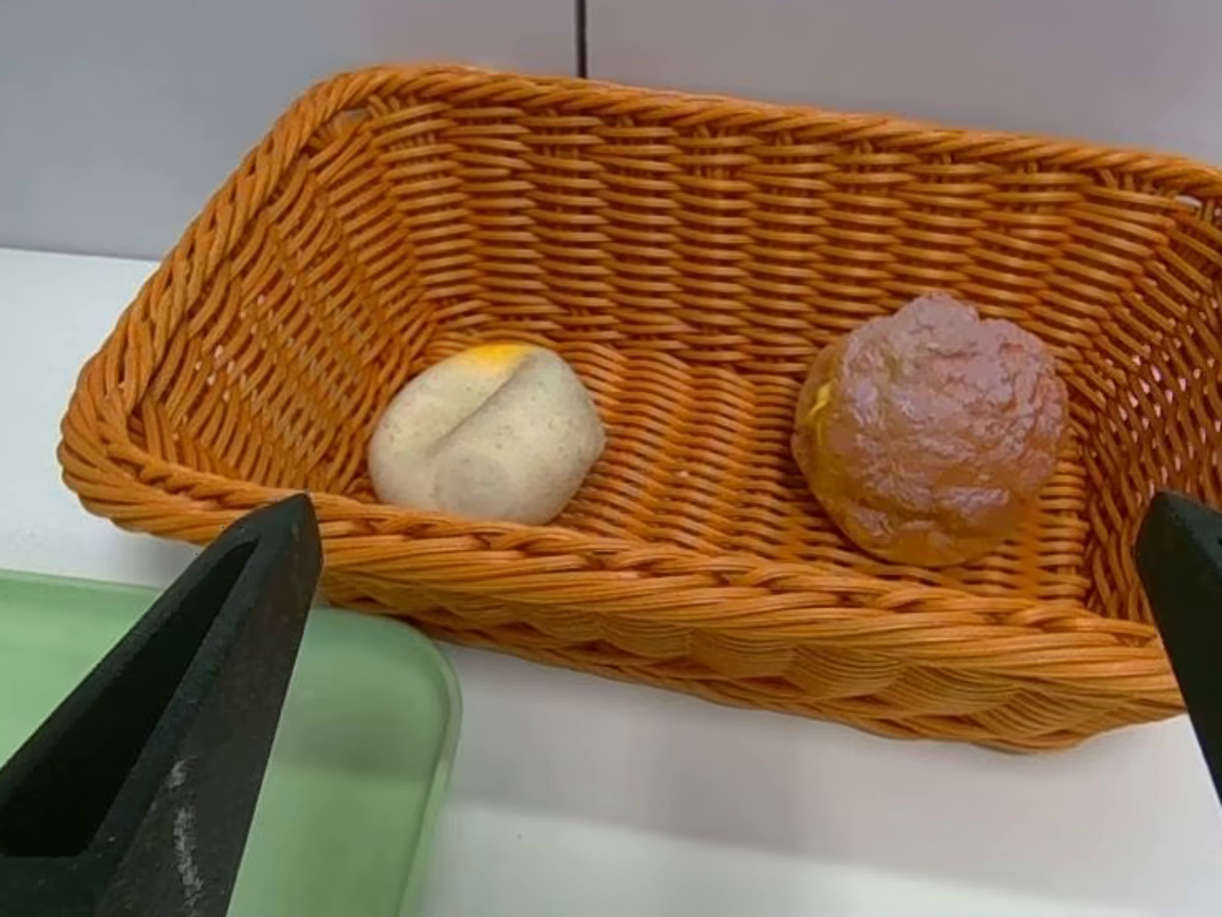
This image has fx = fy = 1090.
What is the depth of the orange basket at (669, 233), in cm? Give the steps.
Real size ≈ 17.9 cm
Edges: (714, 698), (791, 106)
Size in the image = sqrt((791 - 714)^2 + (698 - 106)^2) = 597 px
Depth = focal length * real size / size in the image = 1090 * 17.9 / 597 = 32.7 cm
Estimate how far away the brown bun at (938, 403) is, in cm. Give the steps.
Real size ≈ 7.1 cm
Edges: (872, 552), (978, 315)
Size in the image = sqrt((978 - 872)^2 + (552 - 315)^2) = 260 px
Depth = focal length * real size / size in the image = 1090 * 7.1 / 260 = 29.8 cm
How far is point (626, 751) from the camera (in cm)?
30.3
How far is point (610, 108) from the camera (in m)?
0.33
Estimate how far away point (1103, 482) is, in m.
0.33
